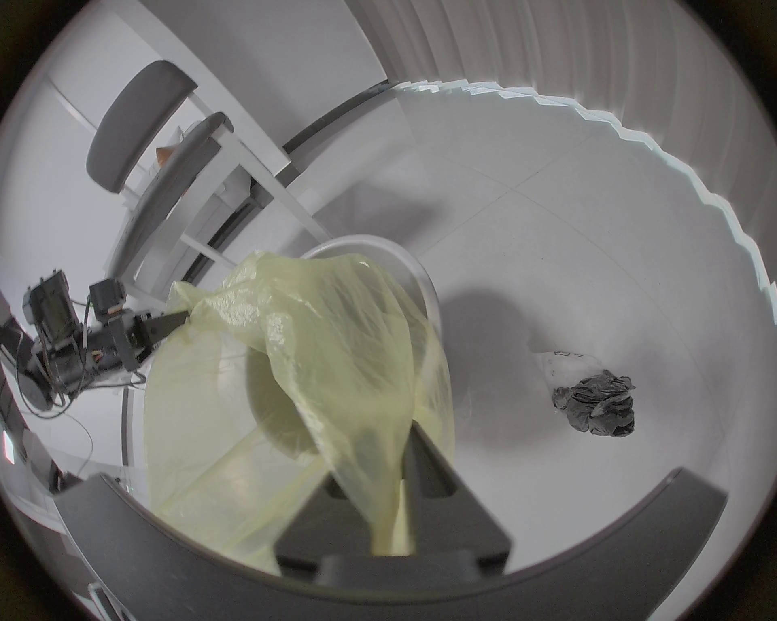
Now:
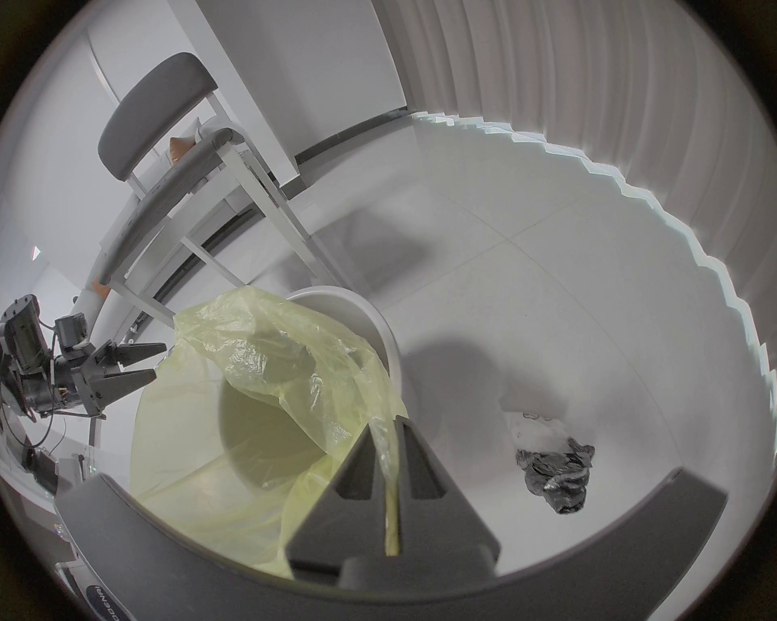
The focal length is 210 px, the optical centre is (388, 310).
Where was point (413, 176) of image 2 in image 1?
[406, 144]
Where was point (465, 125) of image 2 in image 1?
[450, 89]
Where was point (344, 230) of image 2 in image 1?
[345, 205]
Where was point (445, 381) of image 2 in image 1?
[471, 332]
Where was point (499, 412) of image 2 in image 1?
[529, 356]
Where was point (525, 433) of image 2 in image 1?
[559, 370]
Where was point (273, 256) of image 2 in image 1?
[278, 243]
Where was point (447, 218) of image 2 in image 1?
[448, 177]
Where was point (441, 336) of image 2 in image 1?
[460, 288]
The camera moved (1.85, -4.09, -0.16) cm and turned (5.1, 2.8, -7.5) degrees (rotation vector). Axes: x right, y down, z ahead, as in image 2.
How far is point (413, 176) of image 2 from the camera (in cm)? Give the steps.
In image 1: (406, 144)
Lens distortion: too large to triangulate
Depth ≈ 78.5 cm
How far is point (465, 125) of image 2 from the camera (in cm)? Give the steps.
In image 1: (450, 89)
Lens distortion: too large to triangulate
Depth ≈ 103.9 cm
